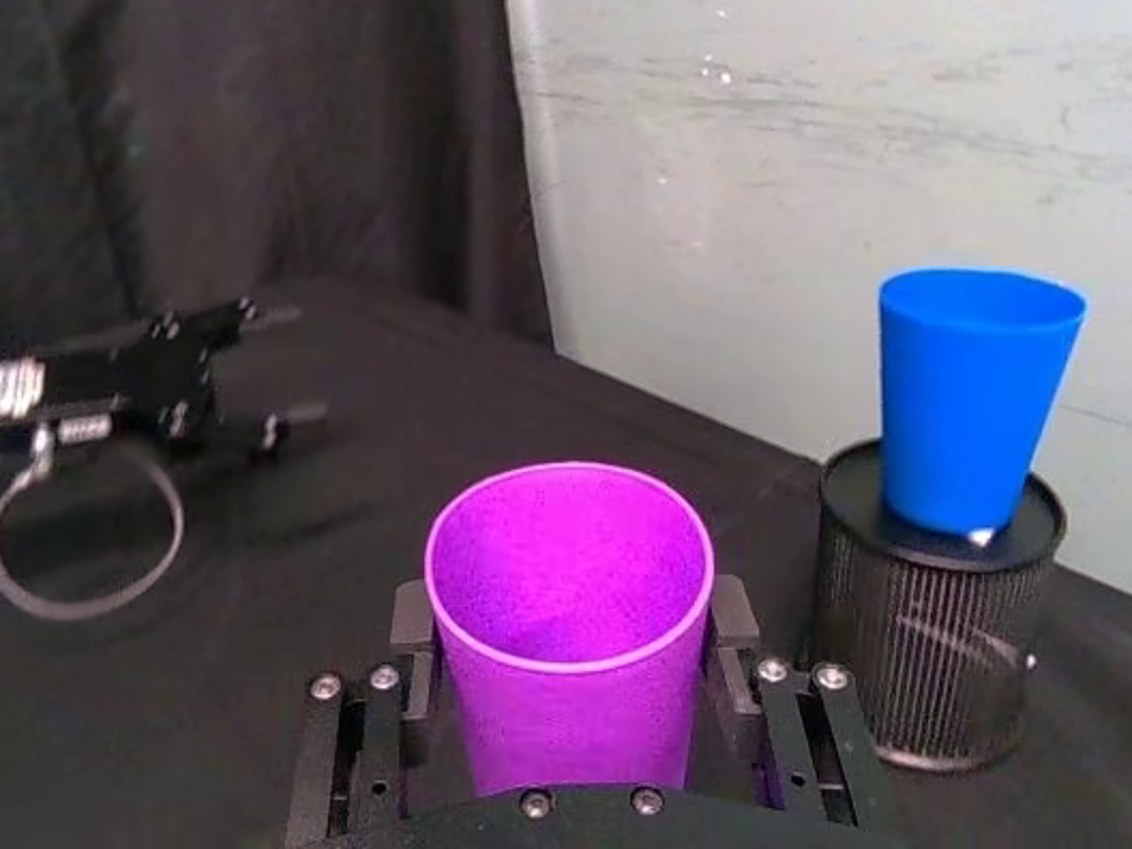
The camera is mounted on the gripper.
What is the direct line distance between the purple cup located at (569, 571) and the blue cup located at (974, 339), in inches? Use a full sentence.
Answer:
Measured point to point, the purple cup located at (569, 571) and the blue cup located at (974, 339) are 6.4 in apart.
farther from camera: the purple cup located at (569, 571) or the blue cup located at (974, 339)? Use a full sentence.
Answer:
Between the purple cup located at (569, 571) and the blue cup located at (974, 339), the object deeper in the scene is the blue cup.
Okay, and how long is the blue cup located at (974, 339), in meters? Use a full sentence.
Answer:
The length of the blue cup located at (974, 339) is about 0.094 m.
